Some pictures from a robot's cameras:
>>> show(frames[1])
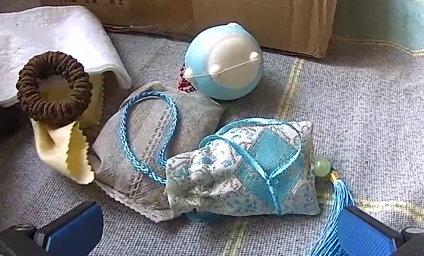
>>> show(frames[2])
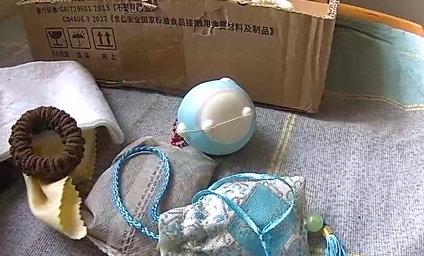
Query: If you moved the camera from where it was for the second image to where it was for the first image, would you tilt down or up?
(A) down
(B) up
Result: A
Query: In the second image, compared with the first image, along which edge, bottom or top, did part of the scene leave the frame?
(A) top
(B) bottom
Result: B
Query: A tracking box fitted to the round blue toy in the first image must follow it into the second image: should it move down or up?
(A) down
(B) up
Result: A
